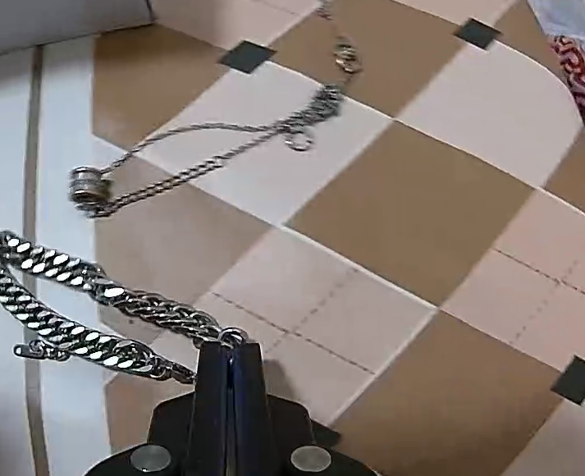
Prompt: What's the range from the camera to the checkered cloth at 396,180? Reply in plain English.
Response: 149mm from the camera.

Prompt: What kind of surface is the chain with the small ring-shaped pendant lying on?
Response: It is lying on a flat surface with a brown and pale checkered design.

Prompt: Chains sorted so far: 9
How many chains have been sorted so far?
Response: 9 chains

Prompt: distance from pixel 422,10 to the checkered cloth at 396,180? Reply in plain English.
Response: Around 70mm.

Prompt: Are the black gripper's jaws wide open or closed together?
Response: Closed together

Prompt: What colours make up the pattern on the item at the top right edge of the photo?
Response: Red and white

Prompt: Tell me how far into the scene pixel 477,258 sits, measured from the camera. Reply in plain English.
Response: The depth is 142mm.

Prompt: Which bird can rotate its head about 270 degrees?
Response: An owl

